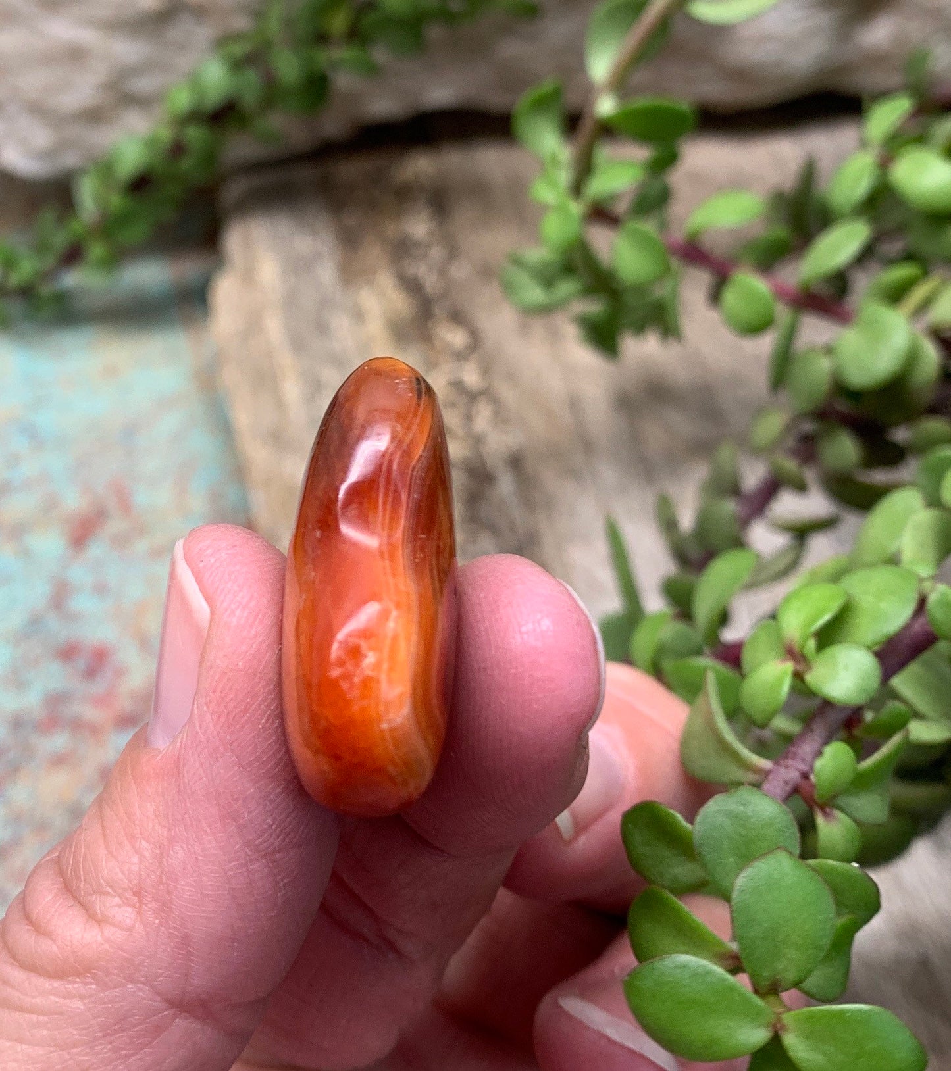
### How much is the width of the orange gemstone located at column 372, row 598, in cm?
About 1.2 cm.

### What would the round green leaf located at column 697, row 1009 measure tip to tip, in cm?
About 1.1 cm.

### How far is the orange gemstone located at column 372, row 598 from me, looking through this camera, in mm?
About 115 mm.

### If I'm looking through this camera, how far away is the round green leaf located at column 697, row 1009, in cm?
About 11.7 cm.

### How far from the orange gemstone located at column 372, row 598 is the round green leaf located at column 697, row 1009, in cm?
About 3.9 cm.

